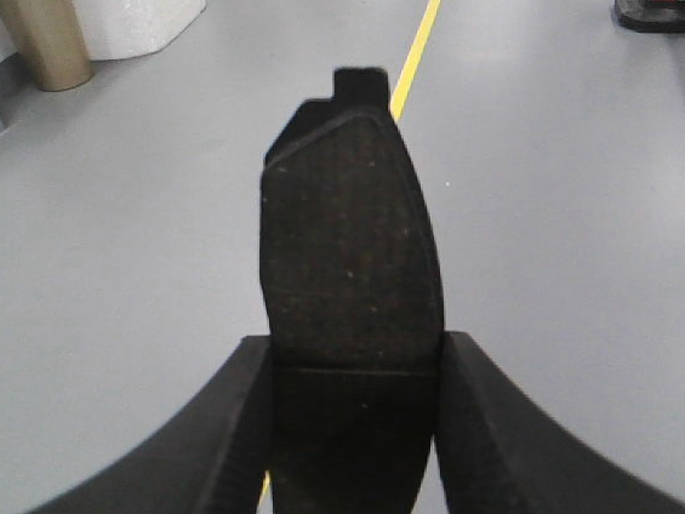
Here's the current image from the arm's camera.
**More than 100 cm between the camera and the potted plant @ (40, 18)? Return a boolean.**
true

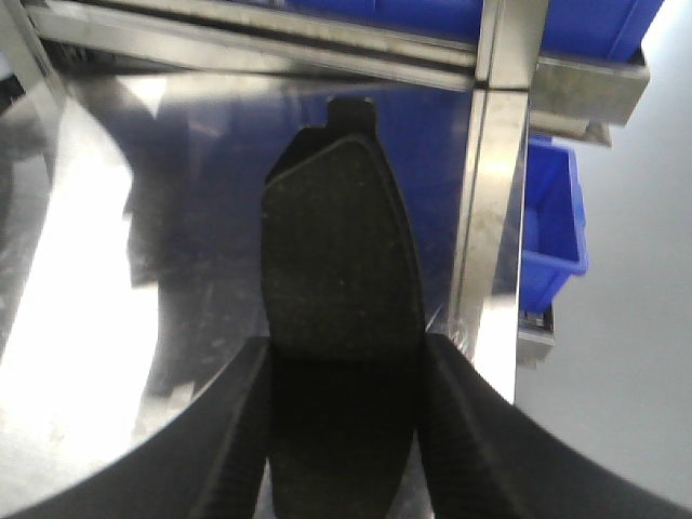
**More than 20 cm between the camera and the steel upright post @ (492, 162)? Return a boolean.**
true

